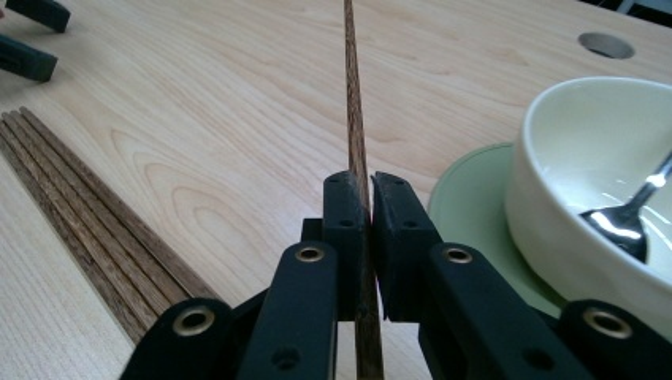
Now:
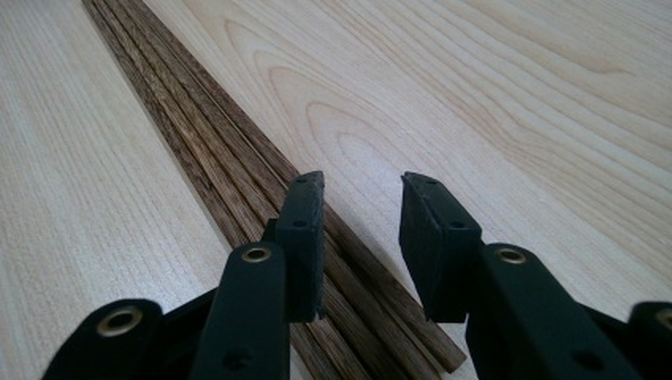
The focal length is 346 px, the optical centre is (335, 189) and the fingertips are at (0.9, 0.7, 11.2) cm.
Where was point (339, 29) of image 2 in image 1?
[202, 129]
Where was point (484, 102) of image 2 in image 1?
[303, 172]
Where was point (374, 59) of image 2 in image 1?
[226, 149]
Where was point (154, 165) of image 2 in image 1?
[47, 252]
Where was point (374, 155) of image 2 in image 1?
[222, 222]
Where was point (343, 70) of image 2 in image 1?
[202, 160]
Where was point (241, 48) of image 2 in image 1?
[123, 151]
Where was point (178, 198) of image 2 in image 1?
[66, 275]
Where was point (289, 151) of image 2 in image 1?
[157, 226]
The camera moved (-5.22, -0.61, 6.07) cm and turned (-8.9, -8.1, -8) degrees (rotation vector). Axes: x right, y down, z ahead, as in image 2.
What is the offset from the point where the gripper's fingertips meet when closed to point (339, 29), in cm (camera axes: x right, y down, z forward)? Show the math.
Match in image 1: (202, 129)
Lens distortion: small
With the camera's turn undone = (202, 129) rotated by (8.9, 8.1, 8) degrees = (264, 61)
Shift in x = 264 − 339 = -75 px
Pixels from centre = 264 − 335 = -71 px
Depth = (focal length × move right − pixels from centre × move ahead) ÷ shift = (346 × (-5.22) − (-71) × 6.07) ÷ (-75) = (-1806.12 − (-430.97)) ÷ (-75) = -1375.15 ÷ (-75) = 18.3 cm
Right of the camera = (x − centre x) × depth ÷ focal length = (339 − 335) × 18.3 ÷ 346 = 0.2 cm
Down from the camera = (y − centre y) × depth ÷ focal length = (29 − 189) × 18.3 ÷ 346 = -8.5 cm
From the fingertips = (right, down, depth) − fingertips = (0.2, -8.5, 18.3) − (0.9, 0.7, 11.2) = (-0.7, -9.2, 7.1) cm
Between the fingers? no
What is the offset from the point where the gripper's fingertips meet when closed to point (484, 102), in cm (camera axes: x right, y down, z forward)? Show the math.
Match in image 1: (303, 172)
Lens distortion: small
With the camera's turn undone = (303, 172) rotated by (8.9, 8.1, 8) degrees = (358, 117)
Shift in x = 358 − 484 = -126 px
Pixels from centre = 358 − 335 = 23 px
Depth = (focal length × move right − pixels from centre × move ahead) ÷ shift = (346 × (-5.22) − 23 × 6.07) ÷ (-126) = (-1806.12 − 139.61) ÷ (-126) = -1945.73 ÷ (-126) = 15.4 cm
Right of the camera = (x − centre x) × depth ÷ focal length = (484 − 335) × 15.4 ÷ 346 = 6.6 cm
Down from the camera = (y − centre y) × depth ÷ focal length = (102 − 189) × 15.4 ÷ 346 = -3.9 cm
From the fingertips = (right, down, depth) − fingertips = (6.6, -3.9, 15.4) − (0.9, 0.7, 11.2) = (5.7, -4.6, 4.2) cm
Between the fingers? no
